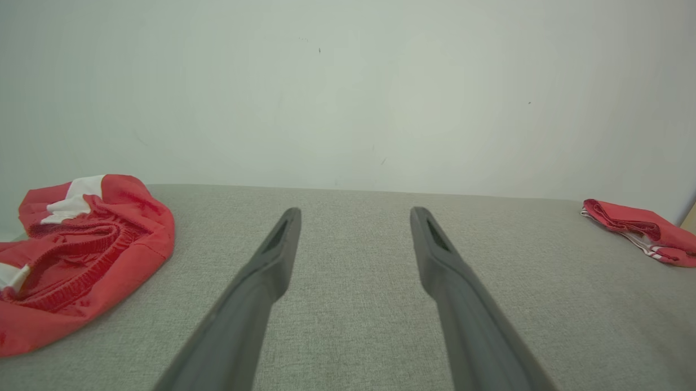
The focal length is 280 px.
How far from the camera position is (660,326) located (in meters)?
0.265

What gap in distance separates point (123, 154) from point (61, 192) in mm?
369

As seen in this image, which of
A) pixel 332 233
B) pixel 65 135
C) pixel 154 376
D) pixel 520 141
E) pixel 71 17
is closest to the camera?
pixel 154 376

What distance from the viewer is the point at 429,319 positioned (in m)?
0.245

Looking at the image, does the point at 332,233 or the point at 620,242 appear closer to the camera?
the point at 332,233

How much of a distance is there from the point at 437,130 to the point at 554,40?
1.161 feet

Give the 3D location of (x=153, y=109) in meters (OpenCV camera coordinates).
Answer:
(-0.427, -0.189, 0.603)

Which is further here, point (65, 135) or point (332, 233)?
point (65, 135)

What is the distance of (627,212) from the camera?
461mm

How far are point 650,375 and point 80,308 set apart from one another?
0.467 metres

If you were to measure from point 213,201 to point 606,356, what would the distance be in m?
0.479

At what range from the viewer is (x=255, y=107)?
0.630m

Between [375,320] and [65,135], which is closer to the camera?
[375,320]

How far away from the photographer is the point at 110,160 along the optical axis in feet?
2.080

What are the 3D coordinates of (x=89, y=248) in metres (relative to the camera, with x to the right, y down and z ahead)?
(-0.240, 0.049, 0.255)

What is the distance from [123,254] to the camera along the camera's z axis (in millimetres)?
245

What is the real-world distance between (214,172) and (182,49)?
27.3 cm

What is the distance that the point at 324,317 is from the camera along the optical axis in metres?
0.237

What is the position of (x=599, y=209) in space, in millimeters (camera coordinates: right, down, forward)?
(468, 25, 503)

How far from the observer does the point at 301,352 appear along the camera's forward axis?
0.210 metres

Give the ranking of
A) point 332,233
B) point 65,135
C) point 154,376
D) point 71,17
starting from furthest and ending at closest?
point 65,135 > point 71,17 > point 332,233 > point 154,376

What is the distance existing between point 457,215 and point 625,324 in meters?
0.225

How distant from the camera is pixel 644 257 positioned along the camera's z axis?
0.379 m
